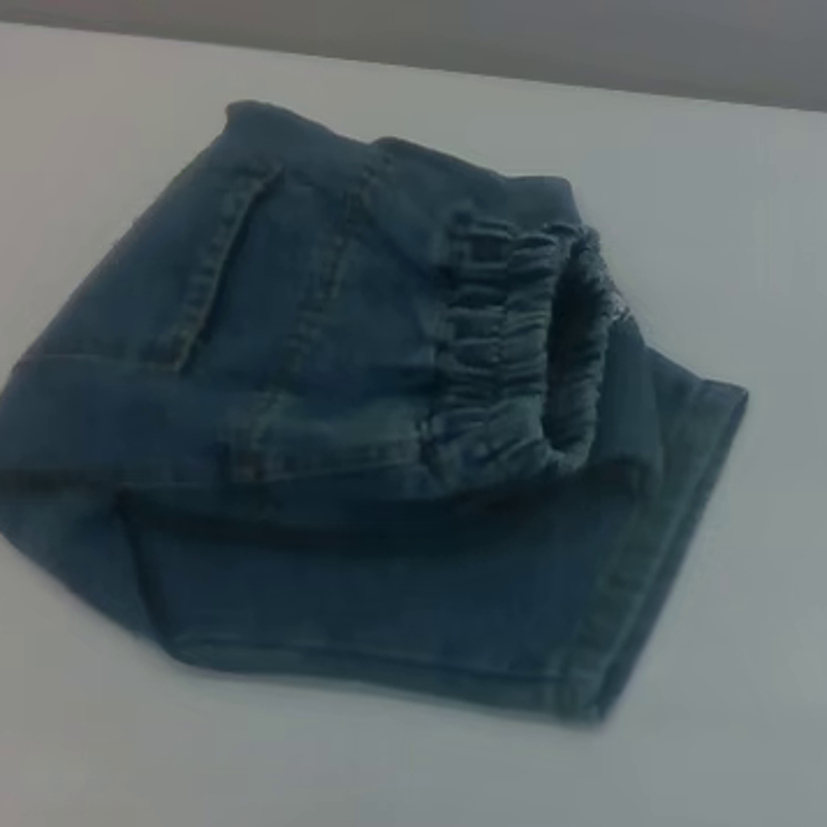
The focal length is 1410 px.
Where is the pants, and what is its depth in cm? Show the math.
Pixel: (302, 531)
Opposite edges: (75, 294), (684, 553)
Span in the image = sqrt((684 - 75)^2 + (553 - 294)^2) = 662 px
Real span ≈ 28.0 cm
Depth = focal length * real span / span in the image = 1410 * 28.0 / 662 = 59.6 cm
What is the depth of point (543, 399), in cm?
53.7
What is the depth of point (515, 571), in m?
0.542
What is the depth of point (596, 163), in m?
0.731
